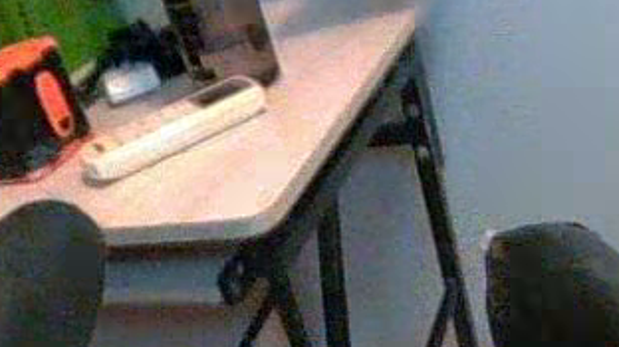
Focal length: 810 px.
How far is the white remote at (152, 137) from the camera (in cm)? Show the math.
Physical size ≈ 13.9 cm
Opposite edges: (83, 169), (260, 89)
Size in pixels = √((260 - 83)² + (169 - 89)²) = 194 px
Depth = focal length × physical size / size in pixels = 810 × 13.9 / 194 = 58.0 cm
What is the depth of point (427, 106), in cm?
82.7
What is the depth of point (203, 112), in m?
0.575
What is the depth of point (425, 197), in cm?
84.3
